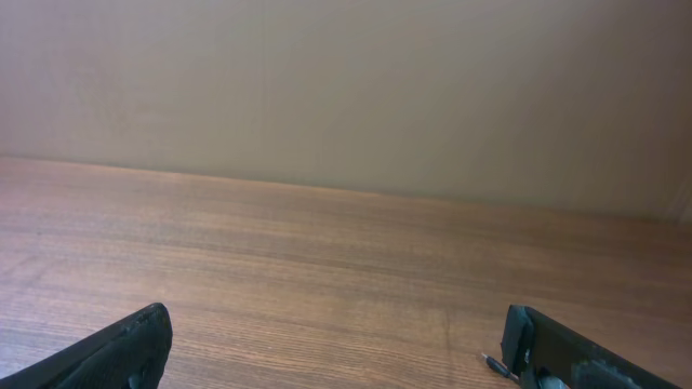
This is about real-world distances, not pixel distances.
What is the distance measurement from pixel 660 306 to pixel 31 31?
1.000 meters

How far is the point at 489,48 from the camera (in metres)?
0.532

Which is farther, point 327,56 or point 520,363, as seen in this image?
point 327,56

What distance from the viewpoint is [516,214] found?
594 millimetres

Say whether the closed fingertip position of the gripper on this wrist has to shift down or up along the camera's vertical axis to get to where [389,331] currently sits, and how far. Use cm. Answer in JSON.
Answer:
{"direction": "down", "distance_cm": 10.0}

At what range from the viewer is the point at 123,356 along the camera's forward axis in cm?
7.4

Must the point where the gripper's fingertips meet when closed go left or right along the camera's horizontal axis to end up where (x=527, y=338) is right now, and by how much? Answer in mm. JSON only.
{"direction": "right", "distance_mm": 46}

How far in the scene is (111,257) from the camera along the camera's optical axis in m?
0.421

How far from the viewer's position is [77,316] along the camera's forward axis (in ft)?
1.101

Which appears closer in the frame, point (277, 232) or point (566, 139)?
point (277, 232)

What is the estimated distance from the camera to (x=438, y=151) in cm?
60.9

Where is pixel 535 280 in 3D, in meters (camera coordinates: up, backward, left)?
(-0.107, -0.430, -0.238)

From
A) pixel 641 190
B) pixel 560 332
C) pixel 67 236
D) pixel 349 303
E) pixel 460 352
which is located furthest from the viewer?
pixel 641 190

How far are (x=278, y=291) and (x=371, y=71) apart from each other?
0.372m

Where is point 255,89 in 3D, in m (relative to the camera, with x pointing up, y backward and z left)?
(0.177, -0.596, 0.148)

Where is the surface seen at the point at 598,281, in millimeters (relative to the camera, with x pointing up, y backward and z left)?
(-111, -435, -321)

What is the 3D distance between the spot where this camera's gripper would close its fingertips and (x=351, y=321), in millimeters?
273

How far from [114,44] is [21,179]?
0.284 m

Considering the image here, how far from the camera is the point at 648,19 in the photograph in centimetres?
49.7

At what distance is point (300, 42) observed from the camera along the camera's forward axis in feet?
1.826

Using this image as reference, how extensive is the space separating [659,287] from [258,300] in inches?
18.99

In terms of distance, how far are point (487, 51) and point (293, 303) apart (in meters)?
0.462

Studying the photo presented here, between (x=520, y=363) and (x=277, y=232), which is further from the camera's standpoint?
(x=277, y=232)

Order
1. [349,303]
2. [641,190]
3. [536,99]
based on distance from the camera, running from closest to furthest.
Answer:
[349,303] → [536,99] → [641,190]

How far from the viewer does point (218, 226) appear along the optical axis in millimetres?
501

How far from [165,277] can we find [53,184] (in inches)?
14.68

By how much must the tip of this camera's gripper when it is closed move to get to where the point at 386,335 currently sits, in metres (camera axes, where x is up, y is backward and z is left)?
(-0.102, -0.243, -0.042)
